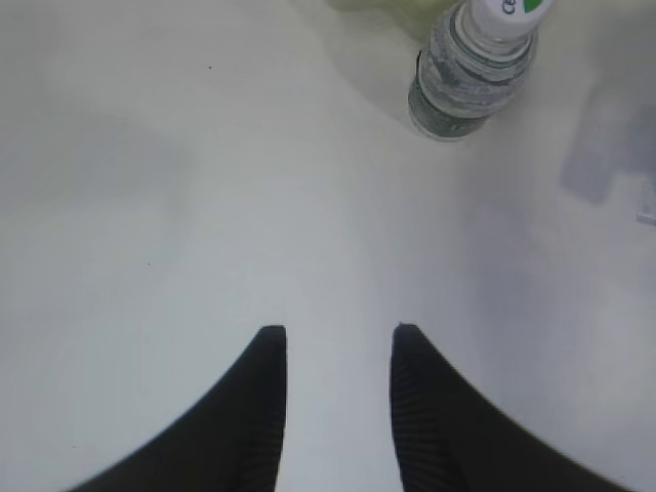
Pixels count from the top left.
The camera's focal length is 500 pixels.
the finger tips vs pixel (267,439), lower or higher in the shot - Higher
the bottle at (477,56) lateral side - Right
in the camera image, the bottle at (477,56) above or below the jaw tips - Above
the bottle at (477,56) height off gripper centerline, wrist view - 6.6 cm up
